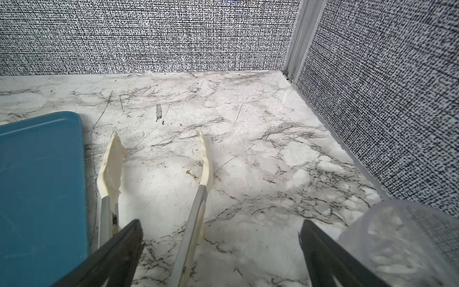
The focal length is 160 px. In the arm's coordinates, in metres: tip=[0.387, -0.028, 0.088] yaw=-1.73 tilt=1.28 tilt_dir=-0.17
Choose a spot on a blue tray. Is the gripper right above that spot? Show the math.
Blue tray: at (43, 217)
Where the gripper would land: (218, 261)
Offset right in the picture ≈ -0.165 m
Offset up in the picture ≈ 0.029 m
Picture right, in the arm's axes = (cos(yaw), sin(yaw)) = (cos(-1.73), sin(-1.73)) = (-0.159, -0.987)
Picture up, in the arm's axes = (-sin(yaw), cos(yaw)) = (0.987, -0.159)
Move = offset right × picture right + offset up × picture up = -0.165 × (-0.159, -0.987) + 0.029 × (0.987, -0.159) = (0.055, 0.158) m
Goal = tip + move = (0.387, -0.028) + (0.055, 0.158) = (0.442, 0.130) m
Distance to move = √(0.055² + 0.158²) = 0.167 m
Lined up (within 0.02 m)? 0.167 ≥ 0.02, so no
